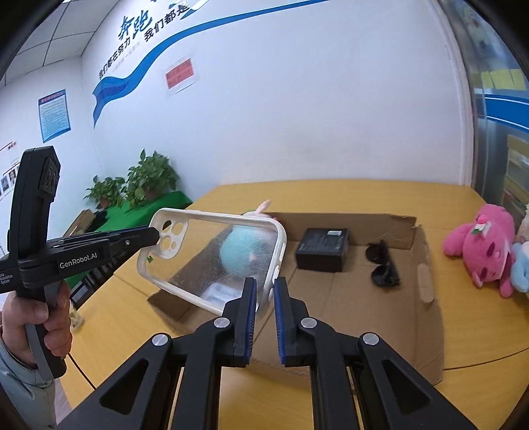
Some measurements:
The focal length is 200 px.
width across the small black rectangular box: 10 cm.
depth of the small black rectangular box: 39 cm.
